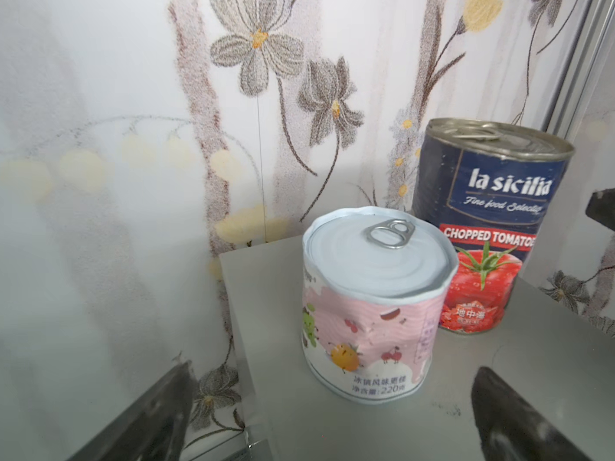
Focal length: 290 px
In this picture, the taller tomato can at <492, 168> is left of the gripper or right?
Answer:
right
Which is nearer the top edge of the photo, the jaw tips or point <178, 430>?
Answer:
the jaw tips
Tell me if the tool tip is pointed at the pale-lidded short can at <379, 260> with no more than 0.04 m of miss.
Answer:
yes
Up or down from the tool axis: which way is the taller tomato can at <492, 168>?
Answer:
up
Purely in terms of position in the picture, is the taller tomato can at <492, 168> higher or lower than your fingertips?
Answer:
higher
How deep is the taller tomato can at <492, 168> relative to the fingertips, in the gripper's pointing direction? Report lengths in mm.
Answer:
roughly 68 mm
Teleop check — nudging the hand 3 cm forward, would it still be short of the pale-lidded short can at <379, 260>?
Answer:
yes
